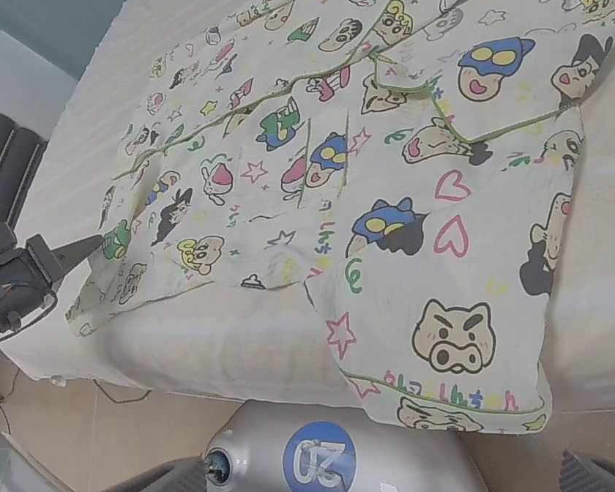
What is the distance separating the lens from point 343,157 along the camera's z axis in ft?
0.95

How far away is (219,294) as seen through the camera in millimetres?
318

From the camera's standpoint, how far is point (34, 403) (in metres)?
1.50

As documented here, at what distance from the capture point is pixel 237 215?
334 millimetres

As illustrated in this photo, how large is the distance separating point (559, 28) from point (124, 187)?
528mm

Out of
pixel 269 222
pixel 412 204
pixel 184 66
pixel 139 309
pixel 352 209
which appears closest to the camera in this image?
pixel 412 204

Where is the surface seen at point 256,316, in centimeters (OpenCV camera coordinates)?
(-3.9, 5.3, 28.8)

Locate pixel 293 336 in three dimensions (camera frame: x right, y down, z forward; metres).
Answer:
(-0.010, 0.064, 0.268)

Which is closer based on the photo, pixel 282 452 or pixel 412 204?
pixel 412 204

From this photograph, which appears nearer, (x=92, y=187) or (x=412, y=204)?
(x=412, y=204)

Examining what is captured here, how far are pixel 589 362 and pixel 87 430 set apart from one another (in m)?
1.47

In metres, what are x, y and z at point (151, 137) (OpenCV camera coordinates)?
(-0.212, -0.146, 0.497)

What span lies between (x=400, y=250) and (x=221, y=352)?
0.596 ft

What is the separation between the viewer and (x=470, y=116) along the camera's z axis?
22.6 centimetres

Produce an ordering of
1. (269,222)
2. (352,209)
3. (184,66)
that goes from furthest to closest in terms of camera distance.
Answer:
1. (184,66)
2. (269,222)
3. (352,209)

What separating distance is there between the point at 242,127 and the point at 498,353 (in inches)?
12.44

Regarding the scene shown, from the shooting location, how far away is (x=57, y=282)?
35.3 cm

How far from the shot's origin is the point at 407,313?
20.7 cm

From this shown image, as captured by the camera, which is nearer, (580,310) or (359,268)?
(580,310)

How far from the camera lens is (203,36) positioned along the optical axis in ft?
1.74

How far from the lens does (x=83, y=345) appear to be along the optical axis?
1.497 feet

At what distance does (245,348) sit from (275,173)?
149 millimetres

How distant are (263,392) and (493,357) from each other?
21.2 cm
